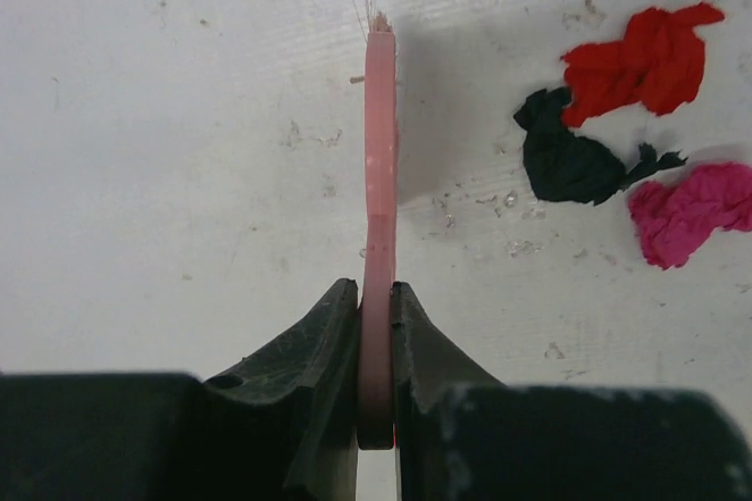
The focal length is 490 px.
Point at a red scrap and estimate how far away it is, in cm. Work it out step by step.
Pixel: (644, 68)
Endpoints: (636, 13), (649, 109)
Apparent span = √((649 - 636)² + (109 - 13)²) = 97 px
Real span ≈ 4.8 cm
Depth = focal length · real span / apparent span = 490 · 4.8 / 97 = 24.2 cm
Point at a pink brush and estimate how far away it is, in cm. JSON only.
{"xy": [376, 344], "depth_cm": 11.2}
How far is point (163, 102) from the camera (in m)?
0.310
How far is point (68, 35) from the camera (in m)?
0.304
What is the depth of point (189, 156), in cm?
32.1
